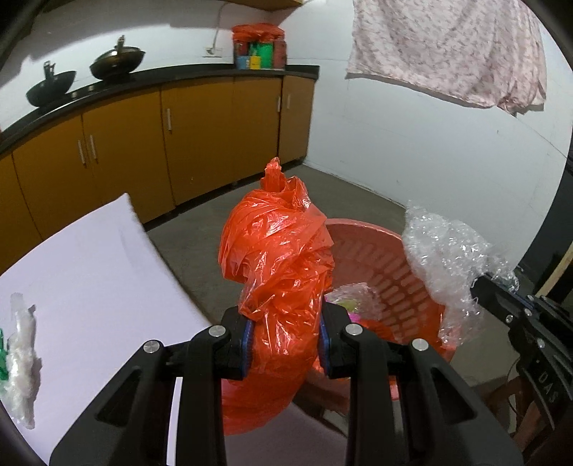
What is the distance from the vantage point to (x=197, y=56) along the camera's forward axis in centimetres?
107.7

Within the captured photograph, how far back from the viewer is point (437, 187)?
1.125m

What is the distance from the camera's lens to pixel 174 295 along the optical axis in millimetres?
195

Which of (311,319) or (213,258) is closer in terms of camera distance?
(311,319)

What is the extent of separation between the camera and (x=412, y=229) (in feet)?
0.542

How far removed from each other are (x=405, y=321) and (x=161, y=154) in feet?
3.538

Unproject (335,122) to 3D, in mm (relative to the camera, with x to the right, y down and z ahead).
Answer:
(348, -782, 1401)

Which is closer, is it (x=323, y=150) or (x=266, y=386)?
(x=266, y=386)

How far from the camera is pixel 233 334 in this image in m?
0.074

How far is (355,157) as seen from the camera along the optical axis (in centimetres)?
143.5

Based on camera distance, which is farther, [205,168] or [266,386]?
[205,168]

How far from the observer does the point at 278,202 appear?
0.111m

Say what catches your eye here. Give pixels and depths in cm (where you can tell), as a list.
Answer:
- red trash basket [390, 265]: 33.8 cm
- white table [90, 272]
- bubble wrap [448, 265]: 11.6 cm
- clear plastic scrap [22, 358]
- crumpled red plastic bag [279, 269]: 8.5 cm

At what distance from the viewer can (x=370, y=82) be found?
1091mm

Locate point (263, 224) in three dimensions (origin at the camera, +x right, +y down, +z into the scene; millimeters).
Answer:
(-10, -4, 101)

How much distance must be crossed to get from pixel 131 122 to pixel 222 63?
1011 mm

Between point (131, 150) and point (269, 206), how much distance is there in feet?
3.173

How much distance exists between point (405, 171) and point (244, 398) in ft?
4.845
